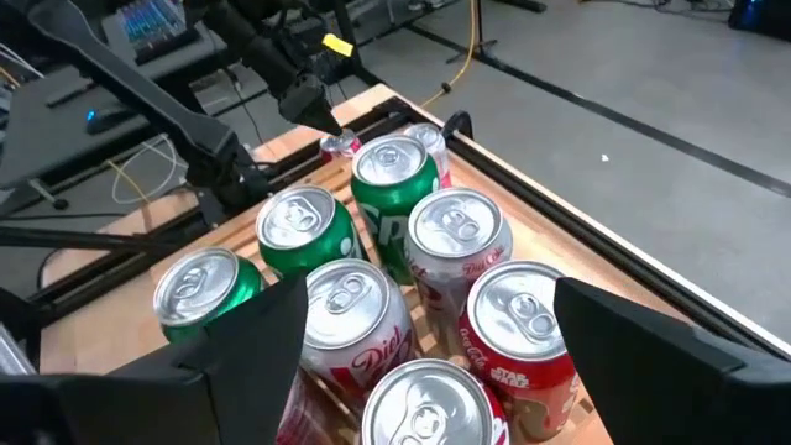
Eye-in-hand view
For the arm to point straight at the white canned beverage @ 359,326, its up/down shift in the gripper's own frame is 6.2 cm down.
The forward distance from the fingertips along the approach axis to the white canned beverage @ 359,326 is 7.0 cm.
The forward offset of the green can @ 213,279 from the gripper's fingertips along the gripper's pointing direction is 11.3 cm.
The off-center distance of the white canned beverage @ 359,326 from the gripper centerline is 3.2 cm left.
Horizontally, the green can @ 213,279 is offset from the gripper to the left.
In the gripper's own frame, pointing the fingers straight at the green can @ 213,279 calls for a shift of 12.3 cm left and 5.9 cm down.
